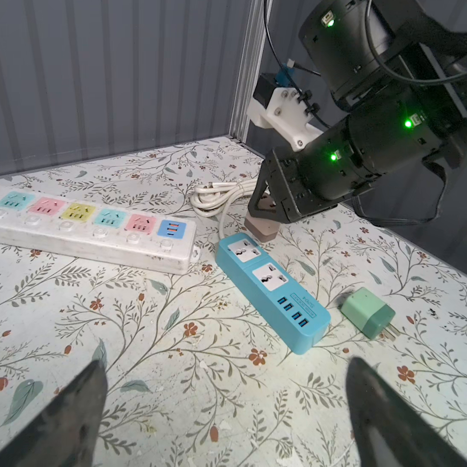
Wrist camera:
For the pale green cube adapter, the stationary target, which direction must the blue power strip be moved horizontally in the image? Answer: right
After a forward step of 30 cm, would the gripper's fingertips sit beyond the pale green cube adapter? Answer: yes
